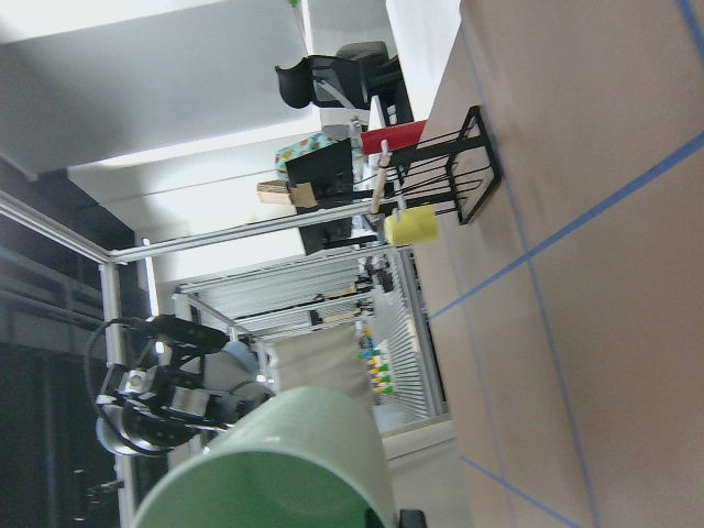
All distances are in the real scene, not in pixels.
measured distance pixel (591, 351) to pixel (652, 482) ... 12.4 cm
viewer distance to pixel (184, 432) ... 53.6 cm
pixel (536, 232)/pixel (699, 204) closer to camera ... Pixel (699, 204)
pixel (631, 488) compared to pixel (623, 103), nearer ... Pixel (623, 103)
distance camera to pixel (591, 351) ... 50.4 cm
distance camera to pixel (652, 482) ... 43.6 cm
